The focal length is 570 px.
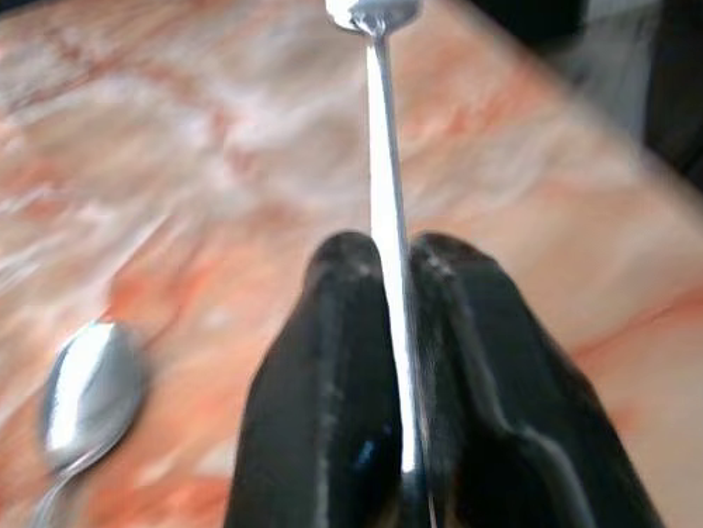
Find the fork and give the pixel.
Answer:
[374,99]

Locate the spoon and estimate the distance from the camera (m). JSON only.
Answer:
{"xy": [80, 409], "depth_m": 0.186}

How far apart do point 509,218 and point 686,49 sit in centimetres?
95.5

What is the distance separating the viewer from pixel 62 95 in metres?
0.46

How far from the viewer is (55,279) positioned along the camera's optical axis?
27.5 cm

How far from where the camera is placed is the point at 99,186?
336 millimetres

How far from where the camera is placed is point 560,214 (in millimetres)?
238

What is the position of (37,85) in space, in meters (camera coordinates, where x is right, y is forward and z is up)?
(-0.284, 0.500, 0.161)

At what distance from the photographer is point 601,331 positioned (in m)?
0.19

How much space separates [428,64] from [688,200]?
18.5cm

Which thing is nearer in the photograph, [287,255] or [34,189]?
[287,255]

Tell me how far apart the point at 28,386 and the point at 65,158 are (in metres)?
0.20

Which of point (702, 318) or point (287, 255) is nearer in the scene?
point (702, 318)

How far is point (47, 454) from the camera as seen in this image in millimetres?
178

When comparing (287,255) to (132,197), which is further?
(132,197)

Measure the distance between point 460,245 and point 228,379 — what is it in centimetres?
14.2

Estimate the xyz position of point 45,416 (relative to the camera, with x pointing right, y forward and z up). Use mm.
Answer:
(-104, 187, -52)

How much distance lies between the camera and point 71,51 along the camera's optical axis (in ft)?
1.82

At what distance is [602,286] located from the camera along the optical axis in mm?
206
